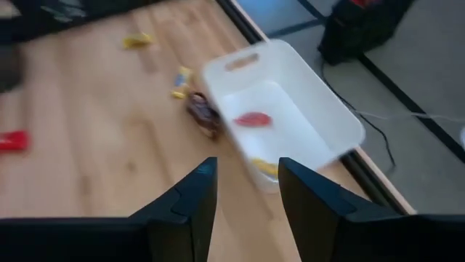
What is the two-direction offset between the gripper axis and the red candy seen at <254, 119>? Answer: 2.3cm right, 5.3cm down
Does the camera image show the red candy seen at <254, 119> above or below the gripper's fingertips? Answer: above
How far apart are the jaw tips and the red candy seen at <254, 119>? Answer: ~25.4cm
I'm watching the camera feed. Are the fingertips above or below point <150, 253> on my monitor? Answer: above
